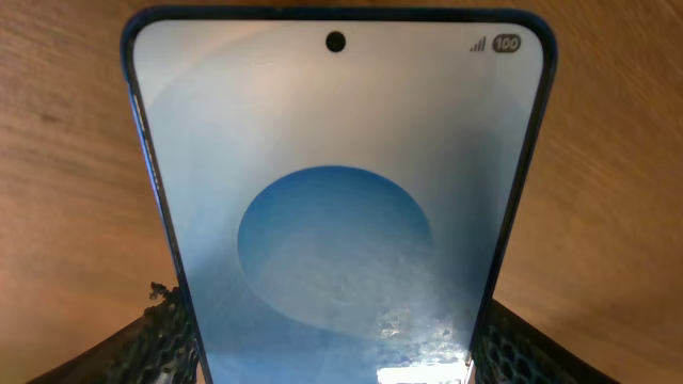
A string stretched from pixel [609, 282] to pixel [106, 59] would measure 29.1 centimetres.
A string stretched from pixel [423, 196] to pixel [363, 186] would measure 1.2 centimetres.
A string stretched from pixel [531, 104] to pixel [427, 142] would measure 1.9 centimetres.
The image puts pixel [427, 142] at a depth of 6.4 centimetres.
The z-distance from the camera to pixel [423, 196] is 6.9 centimetres.
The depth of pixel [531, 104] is 6.0 centimetres.
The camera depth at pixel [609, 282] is 22.1 centimetres.
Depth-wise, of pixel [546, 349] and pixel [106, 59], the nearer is pixel [546, 349].
